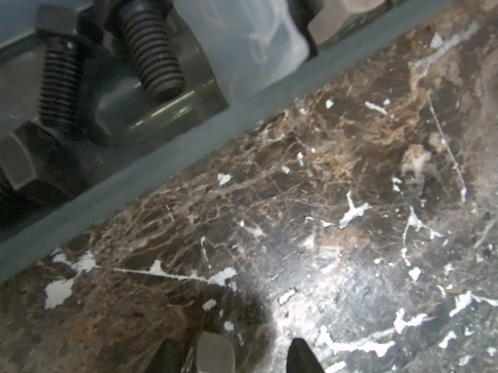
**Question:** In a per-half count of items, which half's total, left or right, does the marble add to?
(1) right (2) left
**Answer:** (1)

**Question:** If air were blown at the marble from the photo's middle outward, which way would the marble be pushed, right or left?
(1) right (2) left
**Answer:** (1)

